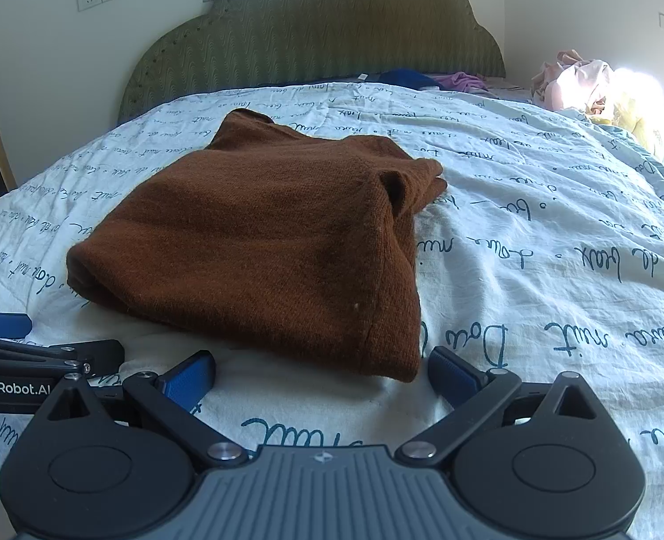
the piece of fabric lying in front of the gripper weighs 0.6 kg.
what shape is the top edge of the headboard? curved, like an arch
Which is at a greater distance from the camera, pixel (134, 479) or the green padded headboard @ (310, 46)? The green padded headboard @ (310, 46)
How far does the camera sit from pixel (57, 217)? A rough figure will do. 277 mm
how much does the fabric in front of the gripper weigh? the fabric in front of the gripper weighs 0.6 kg.
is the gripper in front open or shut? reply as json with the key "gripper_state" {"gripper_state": "open"}
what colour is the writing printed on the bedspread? the writing on the bedspread is blue.
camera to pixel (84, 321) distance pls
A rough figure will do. 158 mm
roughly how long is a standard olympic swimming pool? 50 metres
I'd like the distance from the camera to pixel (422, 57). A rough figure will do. 1335 mm
